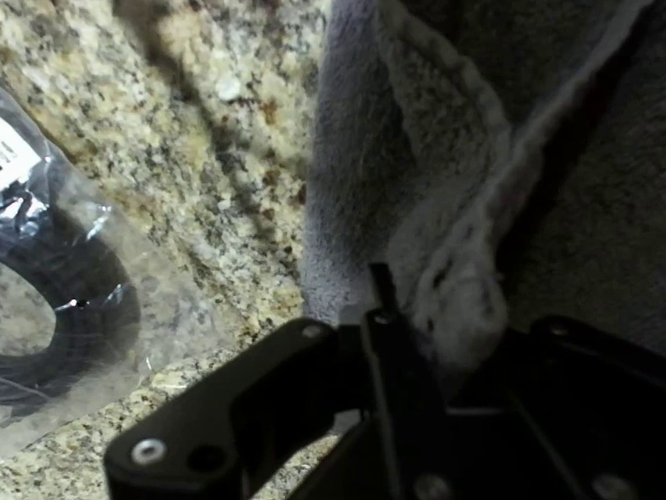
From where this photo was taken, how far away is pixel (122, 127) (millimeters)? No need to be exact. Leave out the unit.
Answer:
203
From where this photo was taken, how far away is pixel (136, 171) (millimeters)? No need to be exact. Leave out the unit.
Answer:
213
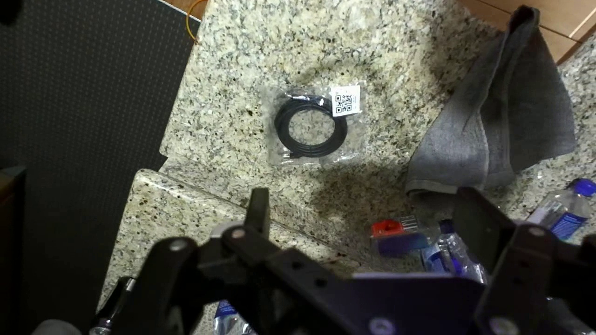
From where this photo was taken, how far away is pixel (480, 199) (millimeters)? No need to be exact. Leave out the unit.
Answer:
142
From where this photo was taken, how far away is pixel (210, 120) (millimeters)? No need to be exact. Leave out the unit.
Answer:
657
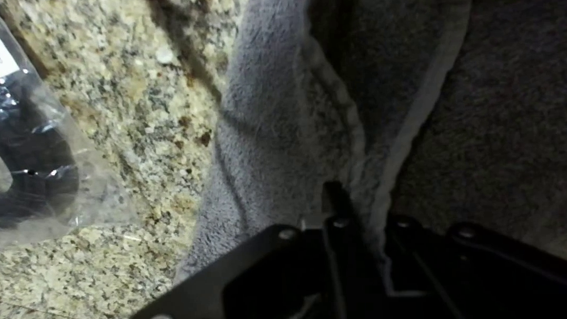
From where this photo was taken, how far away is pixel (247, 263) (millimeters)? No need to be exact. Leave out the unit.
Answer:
104
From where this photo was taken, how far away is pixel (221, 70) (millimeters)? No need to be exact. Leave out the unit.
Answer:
213
